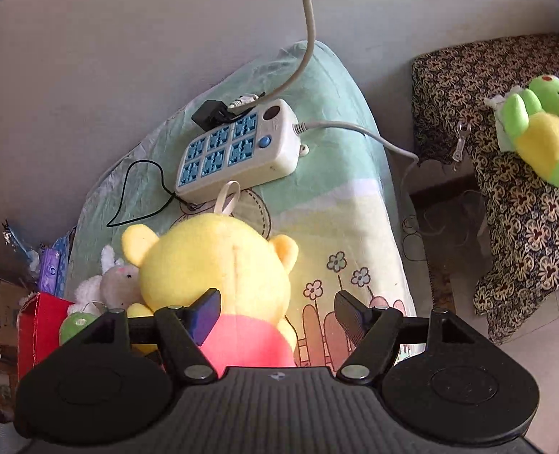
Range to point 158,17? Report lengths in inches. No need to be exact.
12in
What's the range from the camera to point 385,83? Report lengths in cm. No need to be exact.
45cm
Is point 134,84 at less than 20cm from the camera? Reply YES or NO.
NO
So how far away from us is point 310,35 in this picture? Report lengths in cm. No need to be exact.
15cm
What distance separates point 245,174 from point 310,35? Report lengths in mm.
151mm
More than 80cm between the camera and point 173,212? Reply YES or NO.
NO
